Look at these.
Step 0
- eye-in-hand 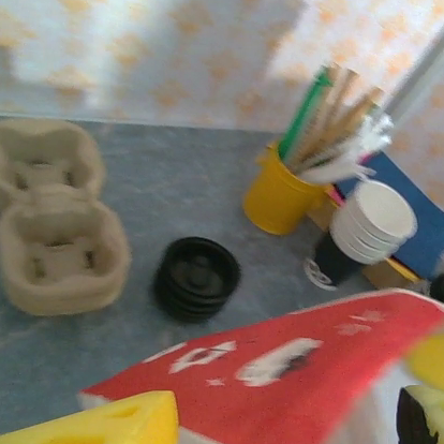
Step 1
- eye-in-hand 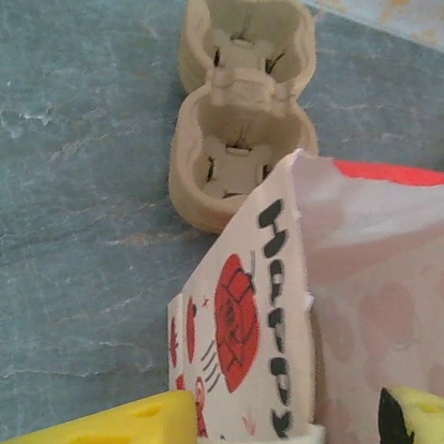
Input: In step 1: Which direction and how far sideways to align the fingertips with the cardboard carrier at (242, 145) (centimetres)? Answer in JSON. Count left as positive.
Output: {"left_cm": 3.7}
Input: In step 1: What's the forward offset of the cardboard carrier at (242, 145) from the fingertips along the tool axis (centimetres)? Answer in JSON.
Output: {"value_cm": 28.5}
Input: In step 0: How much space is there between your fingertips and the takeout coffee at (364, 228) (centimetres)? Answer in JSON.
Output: {"value_cm": 43.4}
